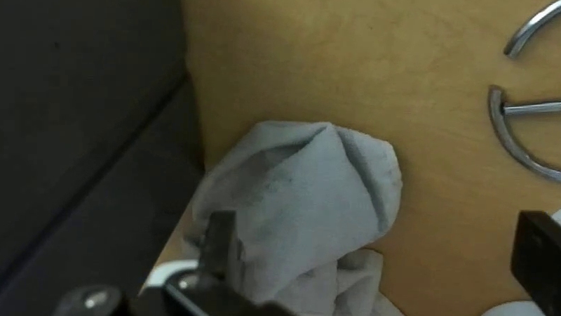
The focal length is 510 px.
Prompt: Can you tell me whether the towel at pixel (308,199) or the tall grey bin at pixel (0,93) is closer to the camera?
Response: tall grey bin

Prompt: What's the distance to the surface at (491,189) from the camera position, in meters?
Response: 0.375

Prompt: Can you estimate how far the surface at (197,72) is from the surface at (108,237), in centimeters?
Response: 15.1

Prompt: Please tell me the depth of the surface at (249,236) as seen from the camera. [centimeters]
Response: 39.5

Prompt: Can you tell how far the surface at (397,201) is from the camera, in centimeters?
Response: 38.4

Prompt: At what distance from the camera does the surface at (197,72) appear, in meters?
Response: 0.383

